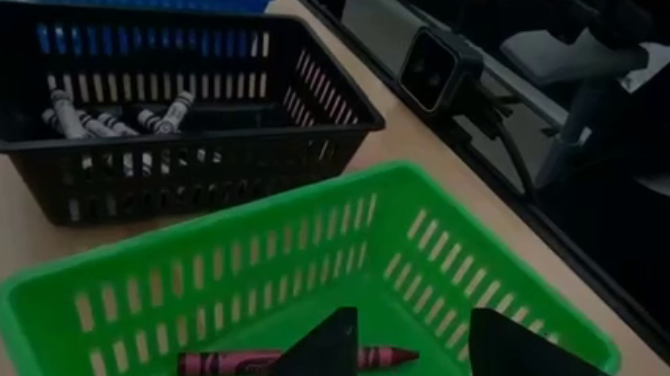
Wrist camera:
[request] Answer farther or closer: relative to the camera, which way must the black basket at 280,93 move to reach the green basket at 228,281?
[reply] closer
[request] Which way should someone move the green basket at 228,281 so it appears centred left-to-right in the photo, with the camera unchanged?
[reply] right
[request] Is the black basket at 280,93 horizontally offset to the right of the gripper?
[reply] no
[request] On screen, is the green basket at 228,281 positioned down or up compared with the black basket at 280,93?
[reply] down
